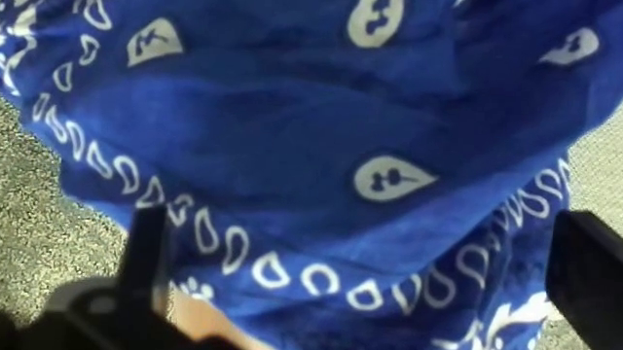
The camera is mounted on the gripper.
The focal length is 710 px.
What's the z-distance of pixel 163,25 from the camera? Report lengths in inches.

about 5.8 in

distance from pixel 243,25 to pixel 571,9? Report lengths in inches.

about 2.9 in

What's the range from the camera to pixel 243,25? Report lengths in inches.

about 5.6 in

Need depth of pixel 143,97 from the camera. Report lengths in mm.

about 143 mm

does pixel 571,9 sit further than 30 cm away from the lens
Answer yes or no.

no

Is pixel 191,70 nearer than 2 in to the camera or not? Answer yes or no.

no

